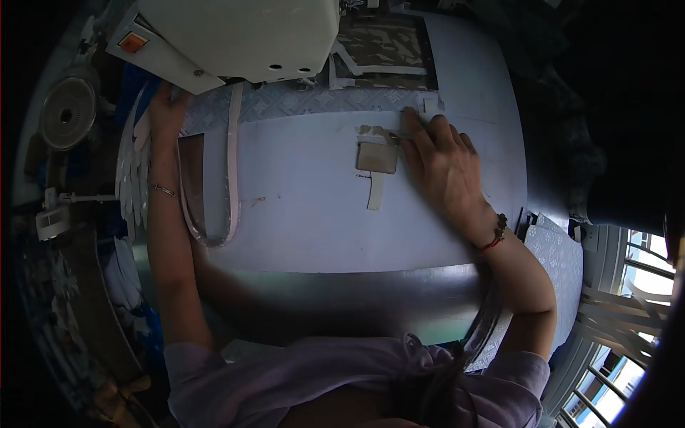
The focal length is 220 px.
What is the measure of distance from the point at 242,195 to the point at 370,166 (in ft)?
0.596

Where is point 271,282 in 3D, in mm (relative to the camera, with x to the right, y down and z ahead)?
(-111, 99, 293)

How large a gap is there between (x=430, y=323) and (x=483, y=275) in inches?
4.43

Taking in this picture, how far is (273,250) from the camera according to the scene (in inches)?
11.46

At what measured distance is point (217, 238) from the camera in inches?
11.11

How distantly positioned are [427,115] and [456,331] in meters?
0.342

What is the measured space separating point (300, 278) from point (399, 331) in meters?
0.172

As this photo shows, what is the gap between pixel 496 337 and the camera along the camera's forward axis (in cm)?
27.1

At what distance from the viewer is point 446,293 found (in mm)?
292

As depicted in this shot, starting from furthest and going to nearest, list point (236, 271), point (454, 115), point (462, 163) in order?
point (236, 271) → point (454, 115) → point (462, 163)

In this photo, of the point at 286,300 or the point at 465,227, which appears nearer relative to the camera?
the point at 465,227

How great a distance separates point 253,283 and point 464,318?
1.117 ft

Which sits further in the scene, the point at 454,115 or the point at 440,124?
the point at 454,115

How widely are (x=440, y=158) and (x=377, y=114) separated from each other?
0.341ft

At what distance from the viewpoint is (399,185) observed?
0.275 m

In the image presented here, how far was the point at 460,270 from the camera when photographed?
0.948ft

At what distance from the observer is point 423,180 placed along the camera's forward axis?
0.249m

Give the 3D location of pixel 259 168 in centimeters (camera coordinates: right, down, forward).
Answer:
(-12.1, -6.2, 27.9)

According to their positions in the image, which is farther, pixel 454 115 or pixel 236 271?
pixel 236 271

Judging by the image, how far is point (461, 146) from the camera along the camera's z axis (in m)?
0.227

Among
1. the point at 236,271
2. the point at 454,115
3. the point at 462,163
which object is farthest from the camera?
the point at 236,271

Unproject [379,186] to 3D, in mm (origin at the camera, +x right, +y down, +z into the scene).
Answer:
(39, -34, 276)

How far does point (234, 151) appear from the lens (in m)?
0.273
